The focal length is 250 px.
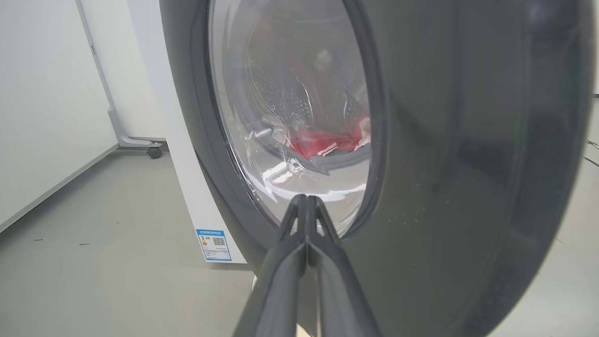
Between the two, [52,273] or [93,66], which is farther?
[93,66]

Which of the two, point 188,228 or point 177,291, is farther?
point 188,228

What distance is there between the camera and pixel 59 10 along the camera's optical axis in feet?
2.600

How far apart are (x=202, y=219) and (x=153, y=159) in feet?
2.151

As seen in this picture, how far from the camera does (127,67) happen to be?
95.6cm

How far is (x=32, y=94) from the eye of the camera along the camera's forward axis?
0.738 m

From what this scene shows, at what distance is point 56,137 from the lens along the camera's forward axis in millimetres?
829

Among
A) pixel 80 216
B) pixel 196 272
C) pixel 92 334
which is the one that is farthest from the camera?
pixel 80 216

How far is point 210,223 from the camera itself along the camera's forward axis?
1.727 feet

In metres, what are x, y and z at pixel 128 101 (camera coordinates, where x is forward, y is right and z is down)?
(1.026, -0.684, -0.268)

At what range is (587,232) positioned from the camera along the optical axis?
773 millimetres

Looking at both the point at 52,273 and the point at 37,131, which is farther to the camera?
the point at 37,131

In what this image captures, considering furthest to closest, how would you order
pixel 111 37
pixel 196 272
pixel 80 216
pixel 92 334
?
1. pixel 111 37
2. pixel 80 216
3. pixel 196 272
4. pixel 92 334

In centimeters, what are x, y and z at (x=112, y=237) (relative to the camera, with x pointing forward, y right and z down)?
(66.4, -49.1, 18.2)

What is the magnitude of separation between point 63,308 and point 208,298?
0.285 metres

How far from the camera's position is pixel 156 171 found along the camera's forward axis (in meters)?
0.950

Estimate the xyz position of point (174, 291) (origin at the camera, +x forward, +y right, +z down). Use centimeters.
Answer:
(54.2, -27.1, 26.9)

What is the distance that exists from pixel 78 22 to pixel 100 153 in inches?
18.30

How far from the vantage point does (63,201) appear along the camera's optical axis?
30.31 inches

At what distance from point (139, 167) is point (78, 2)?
0.588m

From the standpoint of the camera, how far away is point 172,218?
2.429 feet

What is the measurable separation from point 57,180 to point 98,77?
1.338ft

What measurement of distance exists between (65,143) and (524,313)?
1.431m
